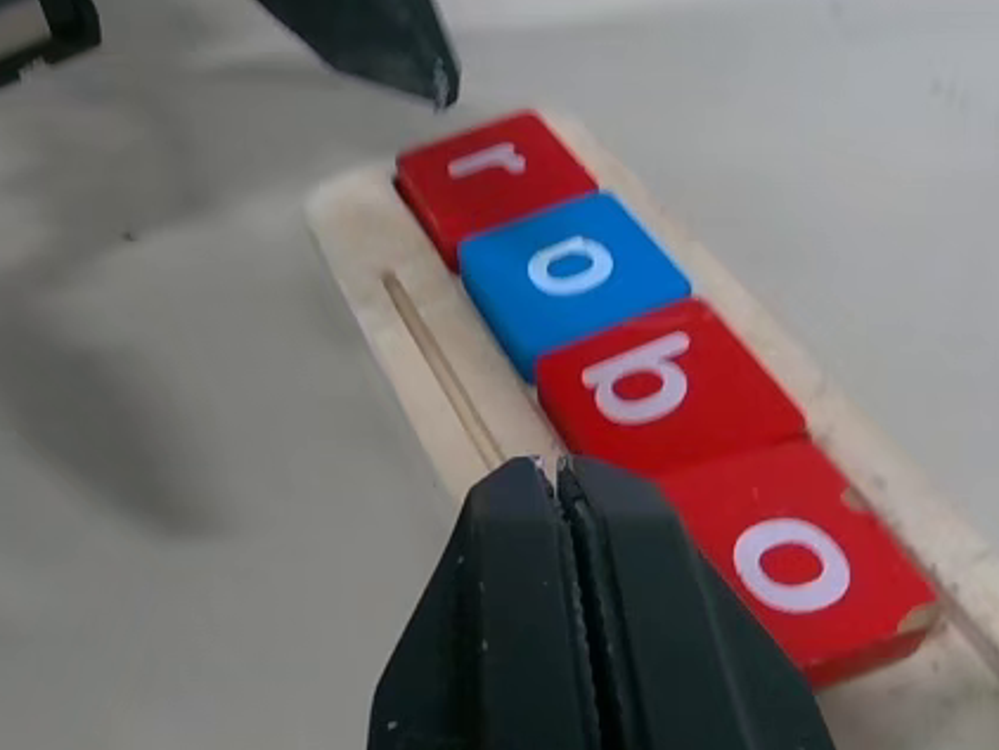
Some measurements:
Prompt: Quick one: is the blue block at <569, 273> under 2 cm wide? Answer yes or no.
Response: no

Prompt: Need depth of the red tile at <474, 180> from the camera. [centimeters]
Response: Roughly 17.9 cm.

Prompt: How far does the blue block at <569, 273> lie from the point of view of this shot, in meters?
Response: Its depth is about 0.158 m.

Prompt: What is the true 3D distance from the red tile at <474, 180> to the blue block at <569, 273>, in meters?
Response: Close to 0.033 m.

